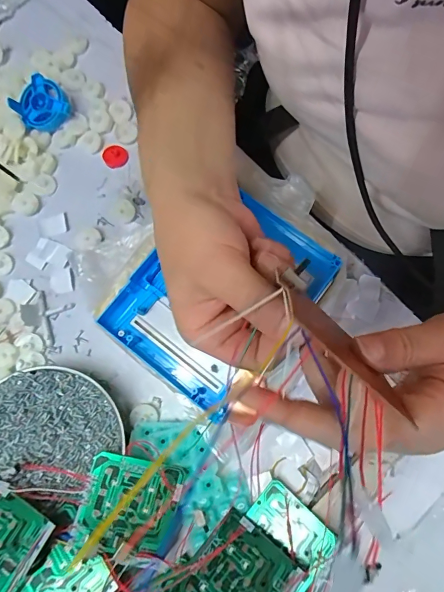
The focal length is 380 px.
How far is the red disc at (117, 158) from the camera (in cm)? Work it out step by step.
Endpoints: (101, 156), (129, 156)
Real size ≈ 2.8 cm
Size in pixels = 129 - 101 = 28 px
Distance from the camera = focal length · real size / size in pixels = 380 · 2.8 / 28 = 38.0 cm
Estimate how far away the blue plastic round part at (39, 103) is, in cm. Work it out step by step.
Endpoints: (31, 75), (70, 116)
Real size ≈ 5.7 cm
Size in pixels = √((70 - 31)² + (116 - 75)²) = 57 px
Distance from the camera = focal length · real size / size in pixels = 380 · 5.7 / 57 = 38.0 cm
